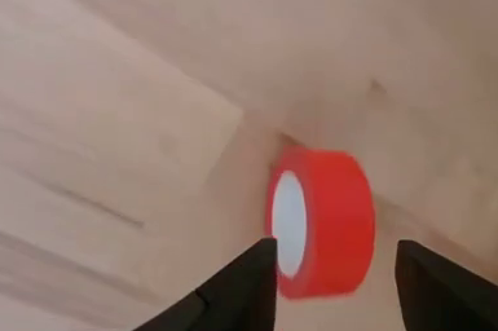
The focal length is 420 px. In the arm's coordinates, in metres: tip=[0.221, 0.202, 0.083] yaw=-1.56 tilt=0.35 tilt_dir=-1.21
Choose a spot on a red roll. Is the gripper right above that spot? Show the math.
Red roll: pixel (320, 197)
Where the gripper would land: (256, 181)
Offset right in the picture ≈ 0.011 m
Offset up in the picture ≈ 0.006 m, after correcting for the viewing angle (in raw pixels, the point is below the landing spot)
Picture right, in the arm's axes = (cos(yaw), sin(yaw)) = (cos(-1.56), sin(-1.56)) = (0.011, -1.000)
Picture up, in the arm's axes = (-sin(yaw), cos(yaw)) = (1.000, 0.011)
Move = offset right × picture right + offset up × picture up = 0.011 × (0.011, -1.000) + 0.006 × (1.000, 0.011) = (0.006, -0.011) m
Goal = tip + move = (0.221, 0.202) + (0.006, -0.011) = (0.227, 0.191) m
Length of the move = √(0.006² + (-0.011)²) = 0.013 m
Lined up (within 0.02 m)? 0.013 < 0.02, so yes
